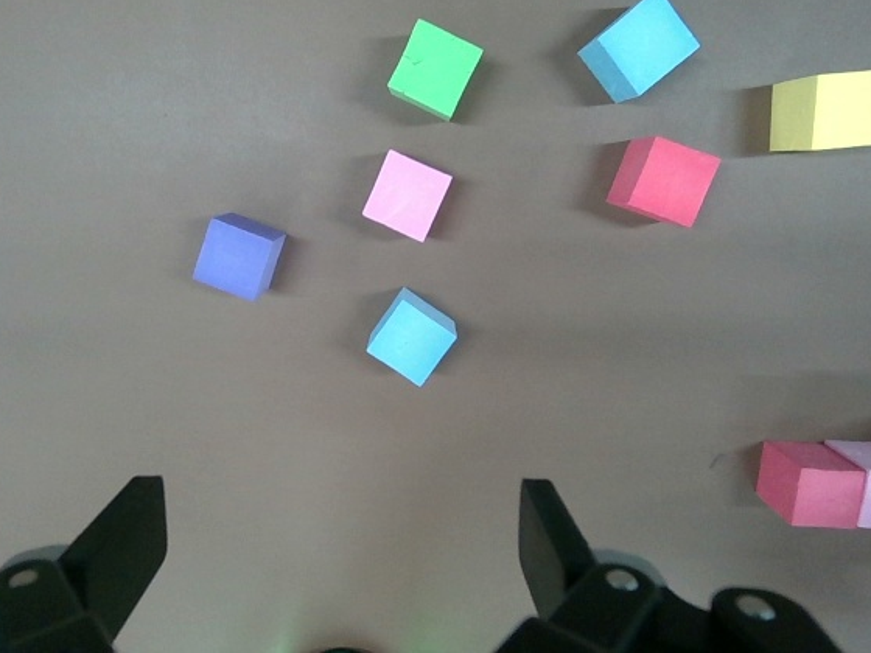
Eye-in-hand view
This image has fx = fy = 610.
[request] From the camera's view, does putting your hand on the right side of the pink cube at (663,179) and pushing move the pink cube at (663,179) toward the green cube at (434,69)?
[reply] yes
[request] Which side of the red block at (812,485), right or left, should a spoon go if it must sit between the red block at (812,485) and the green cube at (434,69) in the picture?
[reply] left
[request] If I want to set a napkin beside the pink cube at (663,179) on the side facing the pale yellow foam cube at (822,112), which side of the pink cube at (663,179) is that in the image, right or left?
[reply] right
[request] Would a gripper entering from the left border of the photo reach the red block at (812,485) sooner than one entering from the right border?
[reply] no
